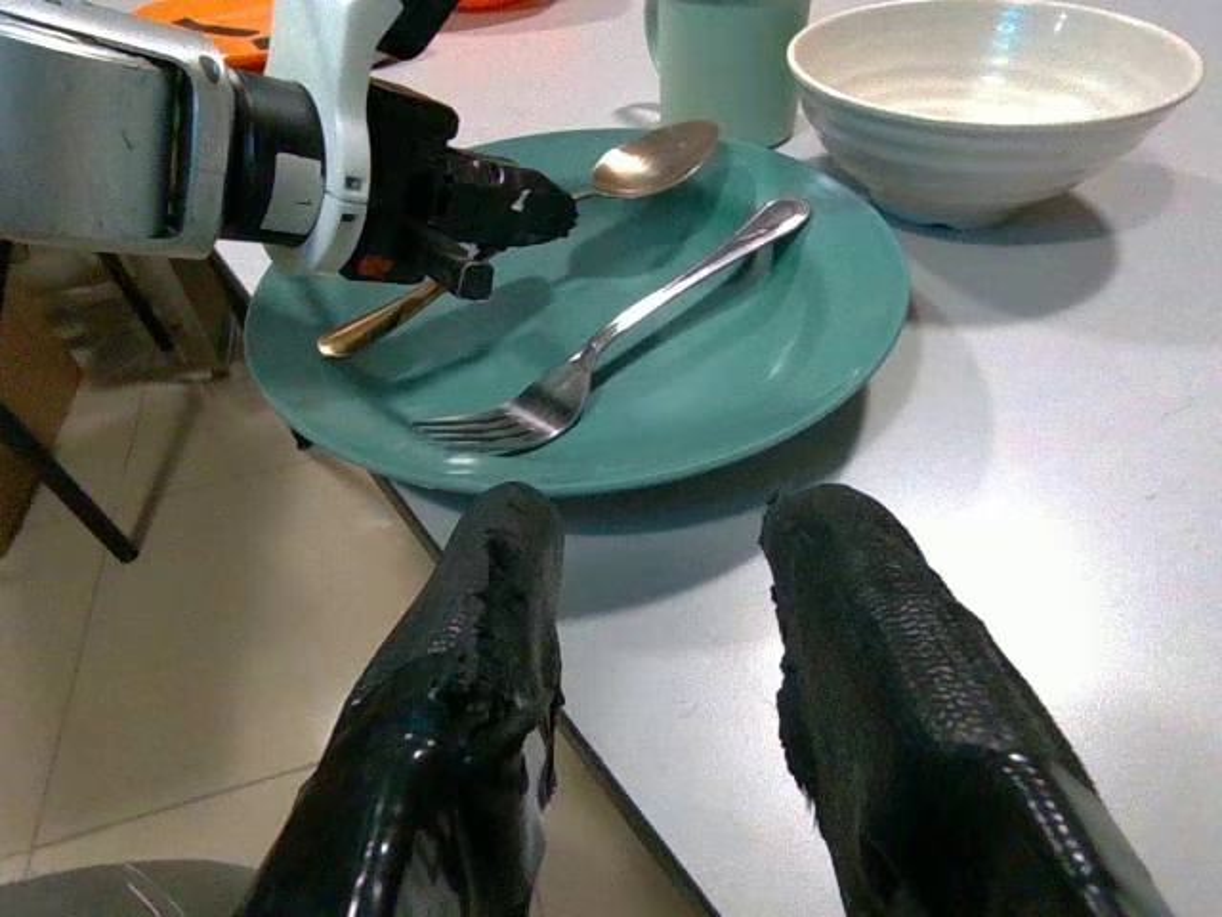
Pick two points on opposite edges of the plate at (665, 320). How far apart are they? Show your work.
True size ≈ 20.6 cm
Edge pixels: (291, 425), (901, 255)
Size in the image = √((901 - 291)² + (425 - 255)²) = 633 px
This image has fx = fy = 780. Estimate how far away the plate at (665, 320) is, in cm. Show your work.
Distance = focal length · true size / size in the image = 780 · 20.6 / 633 = 25.4 cm
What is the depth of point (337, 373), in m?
0.26
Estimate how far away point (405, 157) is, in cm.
24.5
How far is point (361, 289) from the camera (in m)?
0.30
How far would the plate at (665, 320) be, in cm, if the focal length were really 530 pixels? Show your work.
Distance = focal length · true size / size in the image = 530 · 20.6 / 633 = 17.2 cm
